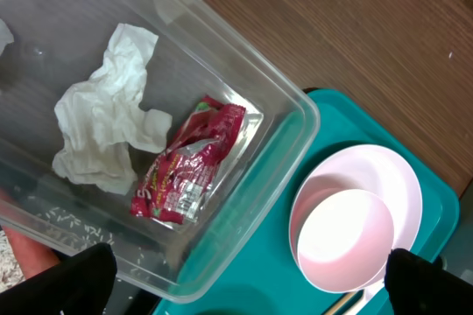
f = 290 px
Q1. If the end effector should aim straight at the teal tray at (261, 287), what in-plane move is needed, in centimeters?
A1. 1.3 to the right, then 22.1 down

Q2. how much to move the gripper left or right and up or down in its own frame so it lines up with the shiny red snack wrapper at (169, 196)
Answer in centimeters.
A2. 7.2 to the left, then 7.0 down

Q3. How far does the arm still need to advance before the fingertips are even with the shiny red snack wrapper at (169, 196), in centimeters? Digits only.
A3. 14.2

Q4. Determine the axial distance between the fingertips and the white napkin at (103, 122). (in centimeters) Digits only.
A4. 16.0

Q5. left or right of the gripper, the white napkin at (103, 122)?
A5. left

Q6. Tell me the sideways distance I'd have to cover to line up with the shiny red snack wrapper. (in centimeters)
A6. 7.2 to the left

